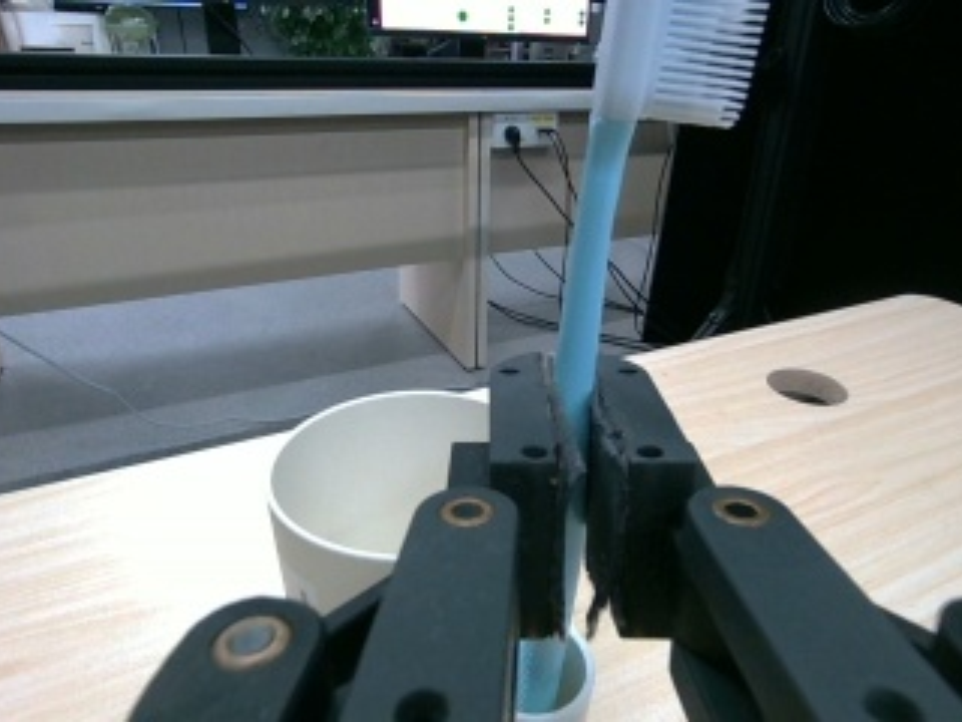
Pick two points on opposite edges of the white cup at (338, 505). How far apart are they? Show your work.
Physical size ~ 6.7 cm
Edges: (283, 581), (421, 391)
Size in the image = sqrt((421 - 283)**2 + (581 - 391)**2) = 235 px
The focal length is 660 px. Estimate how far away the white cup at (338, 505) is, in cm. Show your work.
Depth = focal length * physical size / size in the image = 660 * 6.7 / 235 = 18.8 cm
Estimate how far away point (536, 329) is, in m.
2.09
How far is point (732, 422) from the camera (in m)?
0.38
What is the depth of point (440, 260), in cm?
165.0
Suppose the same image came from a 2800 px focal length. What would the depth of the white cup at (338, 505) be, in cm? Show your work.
Depth = focal length * physical size / size in the image = 2800 * 6.7 / 235 = 79.8 cm
